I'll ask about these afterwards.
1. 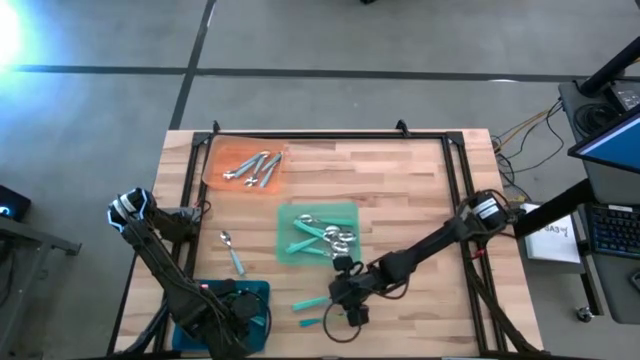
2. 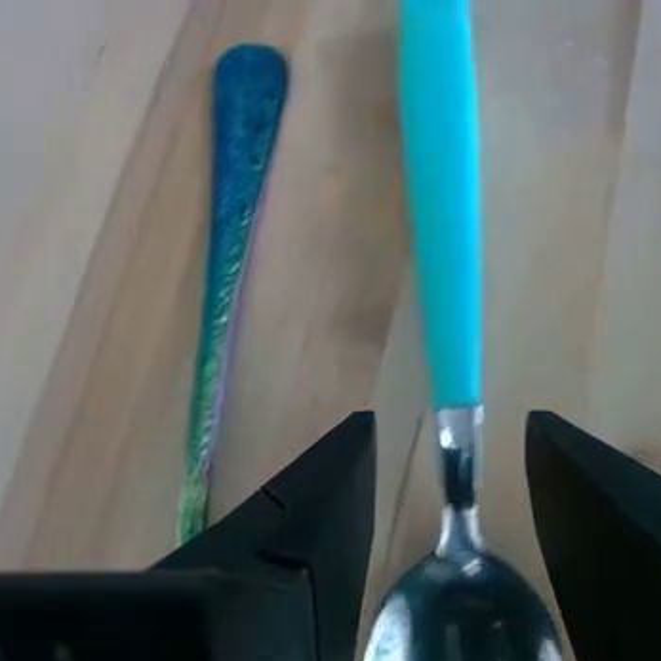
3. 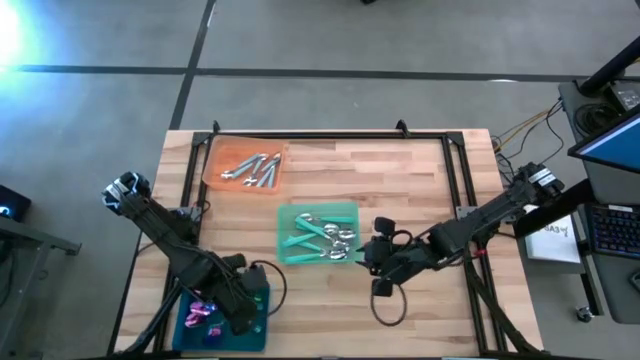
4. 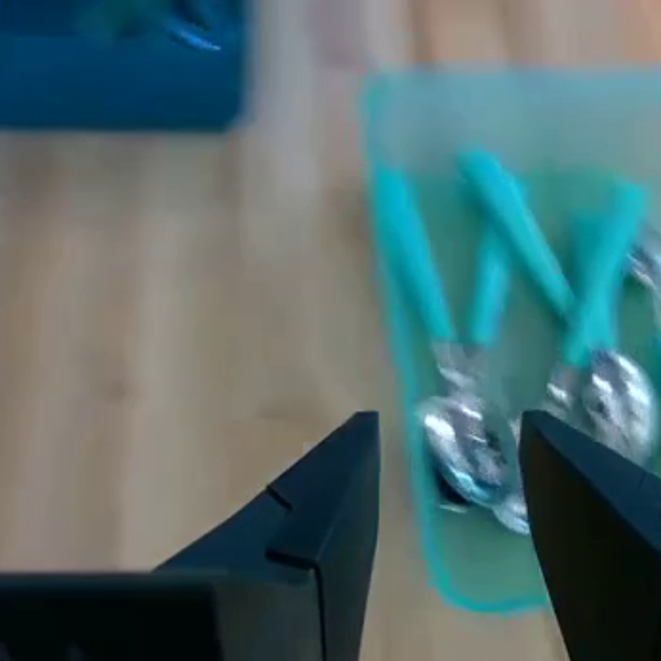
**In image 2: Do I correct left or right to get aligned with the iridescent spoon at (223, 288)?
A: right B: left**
B

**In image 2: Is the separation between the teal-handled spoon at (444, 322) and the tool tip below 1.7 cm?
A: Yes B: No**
B

